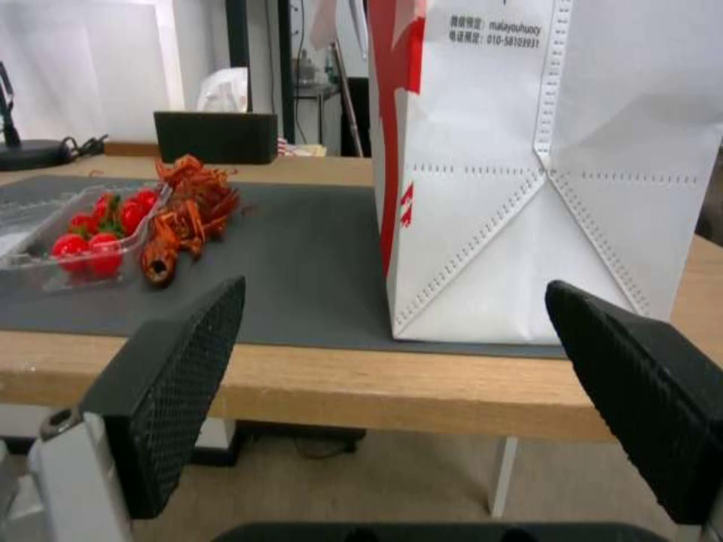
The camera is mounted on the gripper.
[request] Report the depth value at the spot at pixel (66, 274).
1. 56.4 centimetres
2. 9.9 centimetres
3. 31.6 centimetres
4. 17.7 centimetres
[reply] 3
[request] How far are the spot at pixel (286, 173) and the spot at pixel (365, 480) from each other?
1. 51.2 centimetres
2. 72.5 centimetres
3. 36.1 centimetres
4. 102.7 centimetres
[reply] 2
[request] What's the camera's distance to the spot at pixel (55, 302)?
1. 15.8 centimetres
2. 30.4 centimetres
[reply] 2
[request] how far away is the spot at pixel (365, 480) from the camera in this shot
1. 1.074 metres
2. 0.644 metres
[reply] 1
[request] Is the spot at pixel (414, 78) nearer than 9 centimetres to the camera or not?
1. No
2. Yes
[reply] 1
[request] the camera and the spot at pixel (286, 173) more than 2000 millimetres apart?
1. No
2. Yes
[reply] 1
